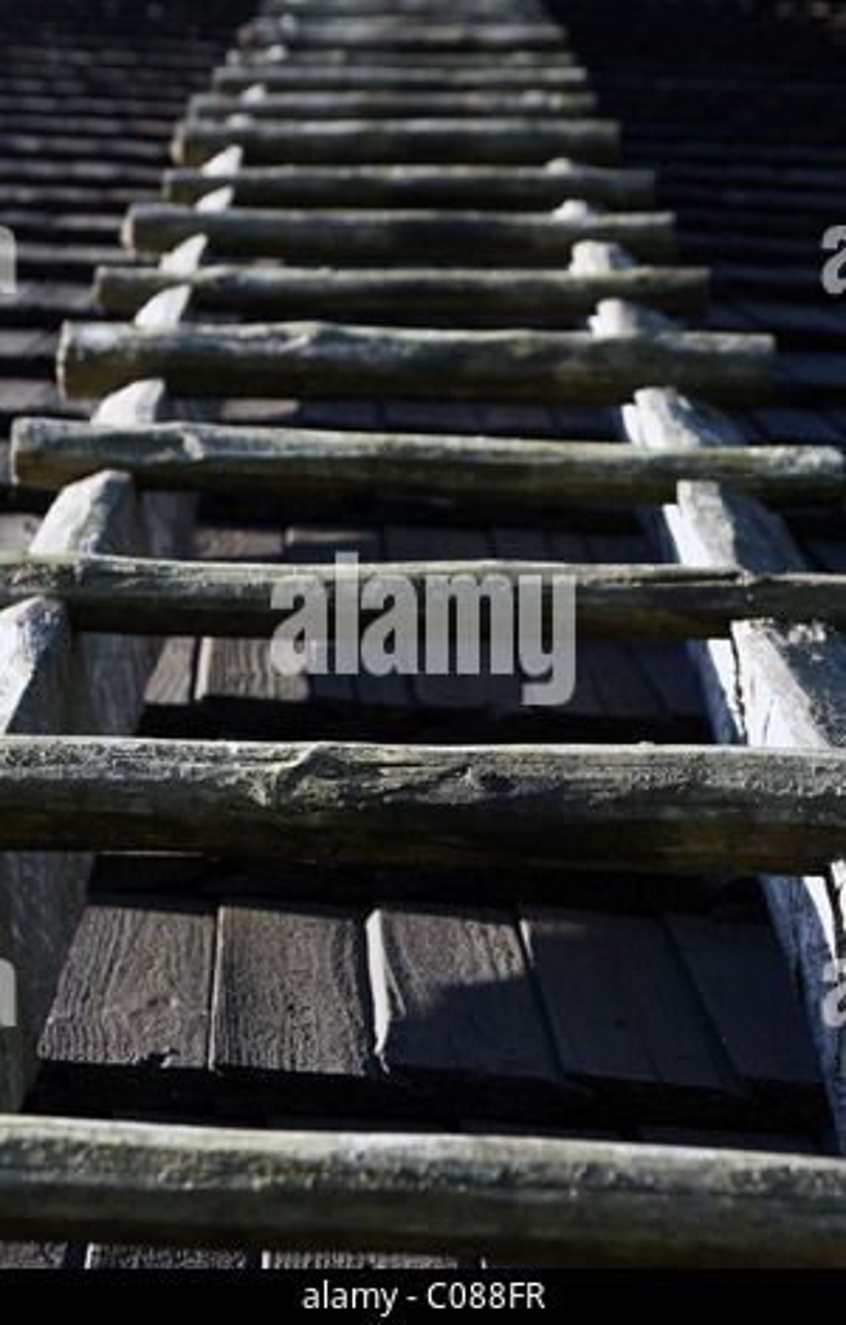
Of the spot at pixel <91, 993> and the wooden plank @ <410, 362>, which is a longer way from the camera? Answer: The wooden plank @ <410, 362>.
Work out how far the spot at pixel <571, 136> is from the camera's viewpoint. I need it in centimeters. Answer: ~202.5 centimeters.
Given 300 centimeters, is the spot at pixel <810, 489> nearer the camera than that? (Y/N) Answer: Y.
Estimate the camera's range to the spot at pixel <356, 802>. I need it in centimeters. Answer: ~108.0 centimeters.
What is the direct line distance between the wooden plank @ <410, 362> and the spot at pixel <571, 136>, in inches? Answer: ~23.0 inches.
